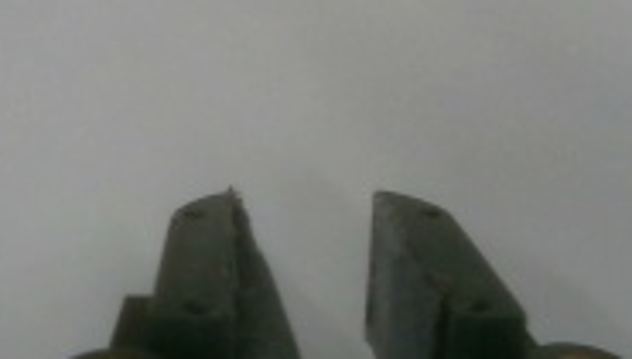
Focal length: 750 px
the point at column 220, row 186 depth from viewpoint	15.2 cm
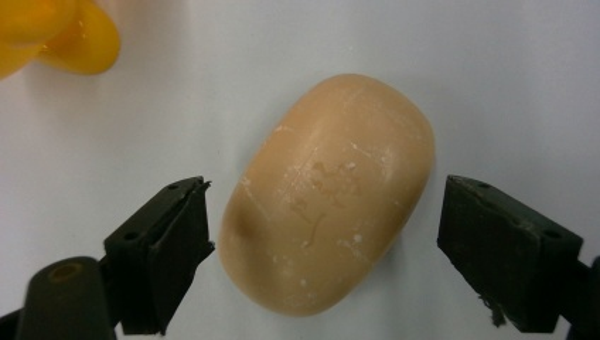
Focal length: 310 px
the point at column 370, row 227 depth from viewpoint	9.9 cm
